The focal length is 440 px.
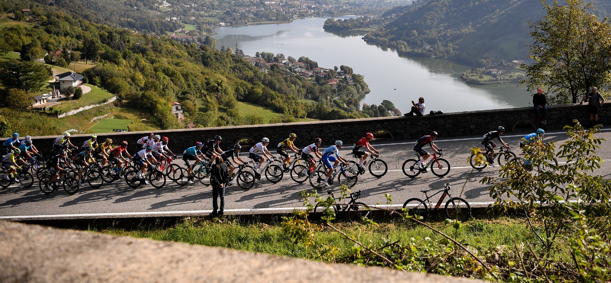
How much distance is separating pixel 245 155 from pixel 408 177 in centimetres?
605

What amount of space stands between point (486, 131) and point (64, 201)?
13530mm

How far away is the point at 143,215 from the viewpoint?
10492 mm

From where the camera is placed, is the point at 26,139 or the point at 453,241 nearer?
the point at 453,241

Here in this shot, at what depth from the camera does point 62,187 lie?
1316 cm

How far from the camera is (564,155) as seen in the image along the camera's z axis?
247 inches

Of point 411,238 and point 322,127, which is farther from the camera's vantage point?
point 322,127

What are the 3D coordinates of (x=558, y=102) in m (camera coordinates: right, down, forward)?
(11.63, -1.78, 20.27)

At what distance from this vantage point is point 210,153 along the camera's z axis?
1291 centimetres

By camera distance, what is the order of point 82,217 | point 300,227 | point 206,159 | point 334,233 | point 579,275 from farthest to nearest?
1. point 206,159
2. point 82,217
3. point 334,233
4. point 300,227
5. point 579,275

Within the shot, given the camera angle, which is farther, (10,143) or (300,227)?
(10,143)

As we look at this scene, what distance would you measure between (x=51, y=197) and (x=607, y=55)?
20635mm

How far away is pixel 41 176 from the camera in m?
12.7

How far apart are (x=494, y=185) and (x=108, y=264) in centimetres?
549

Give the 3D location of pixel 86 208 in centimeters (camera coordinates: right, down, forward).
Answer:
(-568, 173, 1142)

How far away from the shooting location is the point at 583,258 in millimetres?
4672

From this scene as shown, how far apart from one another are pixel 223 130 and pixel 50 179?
18.2ft

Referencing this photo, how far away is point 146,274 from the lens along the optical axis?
6.15ft

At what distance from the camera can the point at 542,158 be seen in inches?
243

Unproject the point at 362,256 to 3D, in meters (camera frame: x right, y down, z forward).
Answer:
(0.69, 1.40, 5.36)

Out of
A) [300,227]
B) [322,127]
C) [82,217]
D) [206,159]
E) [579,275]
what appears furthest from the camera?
[322,127]

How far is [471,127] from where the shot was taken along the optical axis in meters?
15.5

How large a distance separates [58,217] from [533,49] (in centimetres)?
1912
